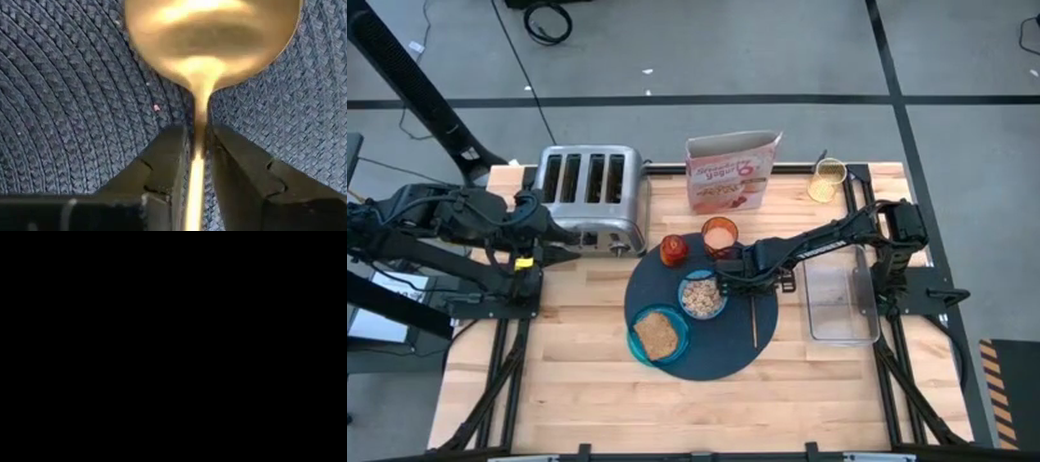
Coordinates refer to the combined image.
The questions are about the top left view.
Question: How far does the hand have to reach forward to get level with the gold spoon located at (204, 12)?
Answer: I'd say 0.8 centimetres.

